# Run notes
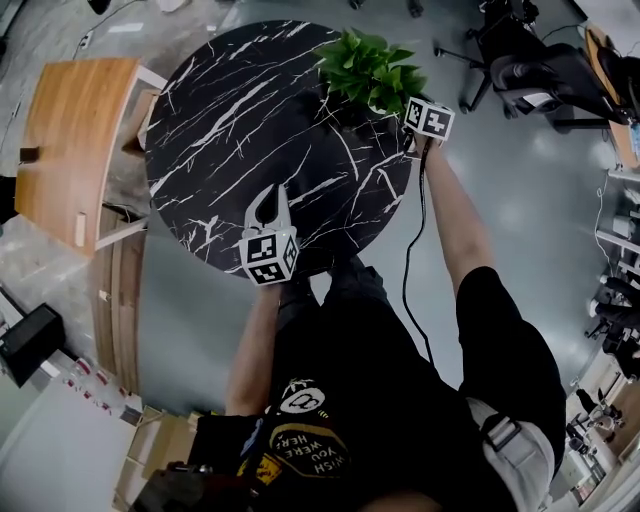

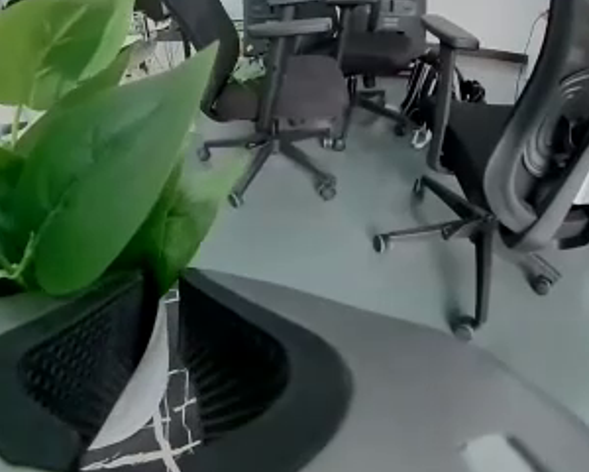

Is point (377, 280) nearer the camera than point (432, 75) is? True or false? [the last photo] true
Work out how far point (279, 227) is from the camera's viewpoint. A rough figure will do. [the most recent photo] ~1.2 m
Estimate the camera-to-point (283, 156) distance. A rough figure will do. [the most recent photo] ~1.5 m
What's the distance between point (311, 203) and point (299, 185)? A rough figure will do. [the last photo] ~0.1 m
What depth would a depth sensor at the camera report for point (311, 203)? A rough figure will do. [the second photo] ~1.3 m
